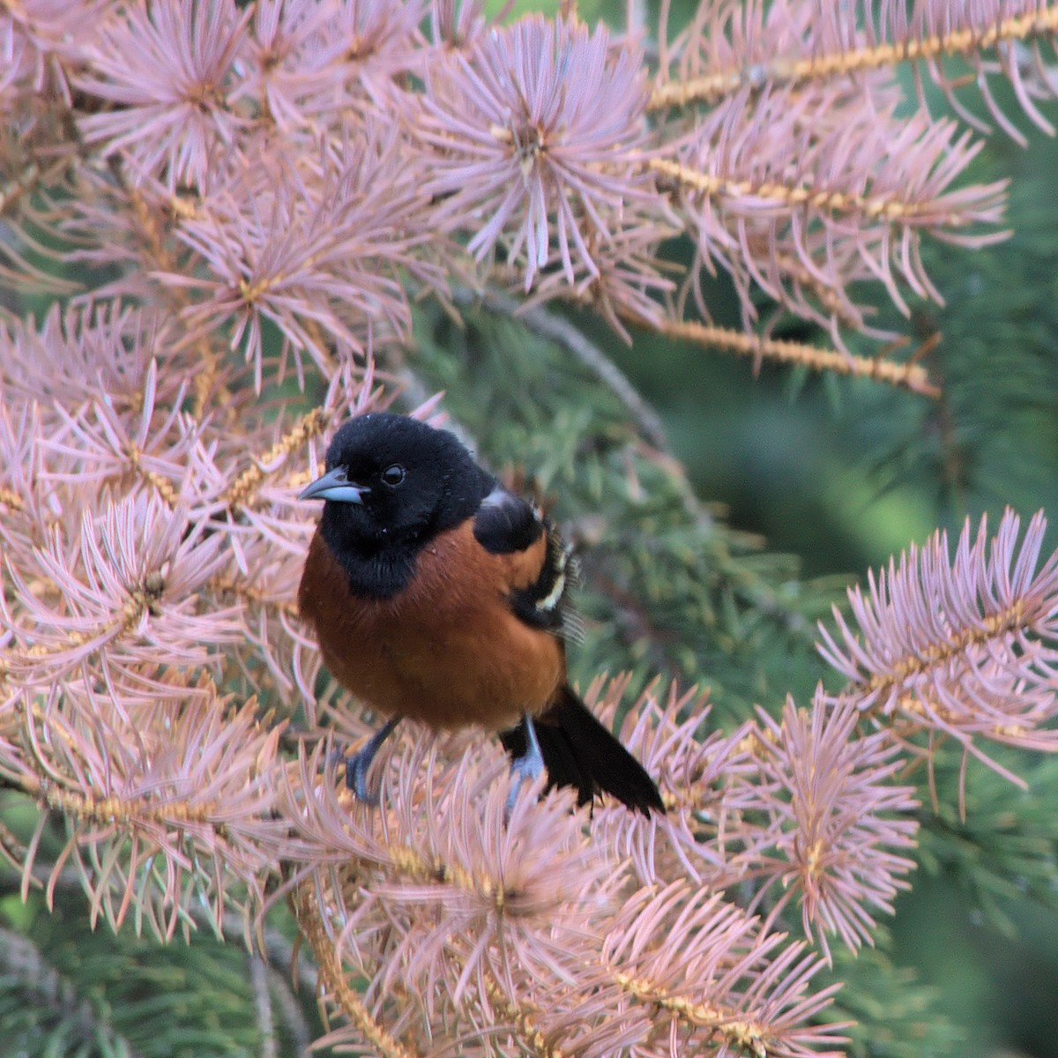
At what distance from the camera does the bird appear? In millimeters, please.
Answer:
It's roughly 340 mm from the lens.
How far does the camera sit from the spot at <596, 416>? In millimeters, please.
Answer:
Approximately 402 mm.
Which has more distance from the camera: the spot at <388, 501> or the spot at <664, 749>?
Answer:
It's the spot at <388, 501>.
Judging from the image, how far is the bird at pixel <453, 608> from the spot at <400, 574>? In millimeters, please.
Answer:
Around 12 mm.
